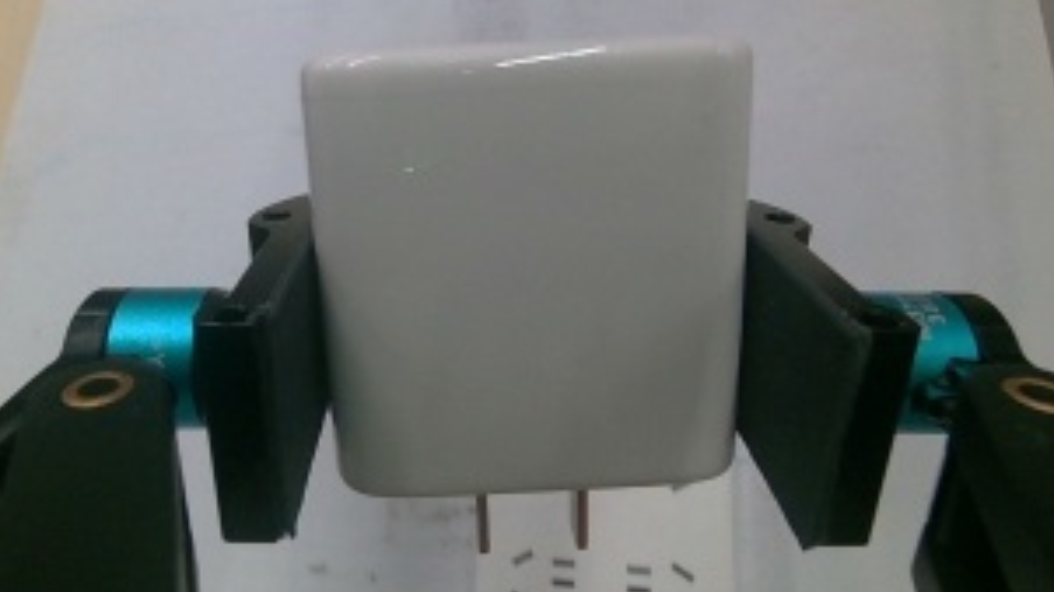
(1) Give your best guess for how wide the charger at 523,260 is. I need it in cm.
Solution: 4.8 centimetres.
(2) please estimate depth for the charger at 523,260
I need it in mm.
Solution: 85 millimetres.
